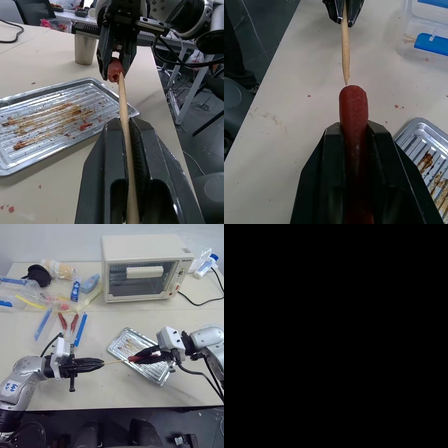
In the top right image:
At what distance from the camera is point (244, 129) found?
0.180 metres

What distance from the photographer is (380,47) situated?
0.897 ft

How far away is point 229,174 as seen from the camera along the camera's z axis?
15.6 centimetres

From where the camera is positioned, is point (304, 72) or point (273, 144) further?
point (304, 72)

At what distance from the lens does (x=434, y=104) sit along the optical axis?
0.744 feet

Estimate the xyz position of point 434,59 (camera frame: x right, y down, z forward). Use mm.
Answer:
(148, -79, 269)

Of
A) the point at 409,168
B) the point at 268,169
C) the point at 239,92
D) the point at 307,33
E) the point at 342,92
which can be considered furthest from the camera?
the point at 239,92

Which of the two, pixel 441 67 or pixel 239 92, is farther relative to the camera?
pixel 239 92

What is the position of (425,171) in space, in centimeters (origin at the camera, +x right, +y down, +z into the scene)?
(8.9, 6.0, 17.8)

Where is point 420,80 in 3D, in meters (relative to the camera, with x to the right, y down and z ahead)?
(0.116, -0.043, 0.245)

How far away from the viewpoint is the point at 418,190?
0.058 meters

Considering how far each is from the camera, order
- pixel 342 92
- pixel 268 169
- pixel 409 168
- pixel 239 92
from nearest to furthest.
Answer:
pixel 409 168, pixel 342 92, pixel 268 169, pixel 239 92

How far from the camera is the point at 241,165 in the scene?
16.1 cm

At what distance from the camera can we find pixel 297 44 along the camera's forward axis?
0.827 feet

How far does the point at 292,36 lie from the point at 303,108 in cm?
12.0

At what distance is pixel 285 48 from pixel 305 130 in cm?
12.1

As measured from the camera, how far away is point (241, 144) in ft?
0.562

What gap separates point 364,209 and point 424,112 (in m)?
0.179

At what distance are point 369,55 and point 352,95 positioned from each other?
0.190 meters

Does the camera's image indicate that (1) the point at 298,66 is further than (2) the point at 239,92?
No

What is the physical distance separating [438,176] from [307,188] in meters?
0.164

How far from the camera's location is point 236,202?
5.72 inches
